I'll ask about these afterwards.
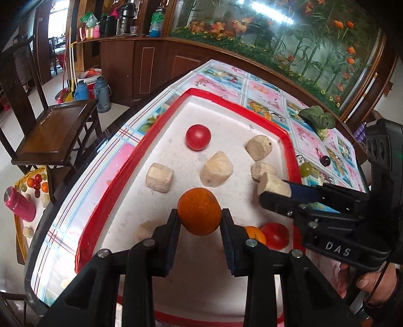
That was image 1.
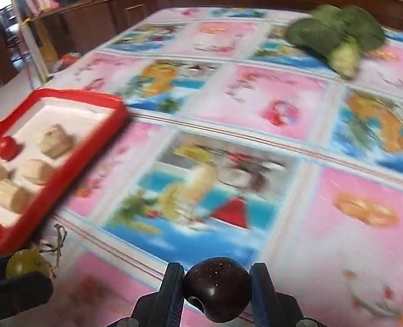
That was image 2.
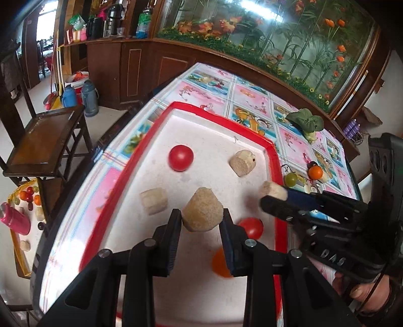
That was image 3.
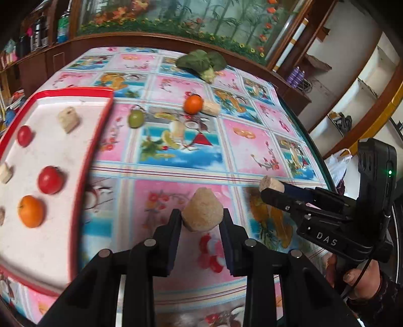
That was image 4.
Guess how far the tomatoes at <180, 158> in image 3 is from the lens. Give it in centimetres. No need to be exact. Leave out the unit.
18

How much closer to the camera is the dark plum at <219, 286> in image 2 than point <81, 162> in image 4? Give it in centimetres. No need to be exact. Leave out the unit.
5

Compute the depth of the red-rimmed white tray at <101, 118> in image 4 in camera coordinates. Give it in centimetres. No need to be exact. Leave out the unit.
16

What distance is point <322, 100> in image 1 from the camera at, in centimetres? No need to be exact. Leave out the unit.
93

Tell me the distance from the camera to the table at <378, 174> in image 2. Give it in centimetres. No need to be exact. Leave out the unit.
21

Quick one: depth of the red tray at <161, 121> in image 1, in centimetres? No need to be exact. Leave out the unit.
18

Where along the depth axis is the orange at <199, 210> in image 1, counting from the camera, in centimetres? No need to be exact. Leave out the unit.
10

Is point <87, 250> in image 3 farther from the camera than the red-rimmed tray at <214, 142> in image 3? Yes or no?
no

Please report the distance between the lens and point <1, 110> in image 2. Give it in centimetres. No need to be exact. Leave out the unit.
235

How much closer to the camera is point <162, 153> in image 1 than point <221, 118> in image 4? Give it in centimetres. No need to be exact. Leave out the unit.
11

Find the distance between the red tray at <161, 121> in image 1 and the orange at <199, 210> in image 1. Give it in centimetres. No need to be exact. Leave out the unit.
13

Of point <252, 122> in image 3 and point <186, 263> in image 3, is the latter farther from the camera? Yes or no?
no

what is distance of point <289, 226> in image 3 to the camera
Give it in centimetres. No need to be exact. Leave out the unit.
20

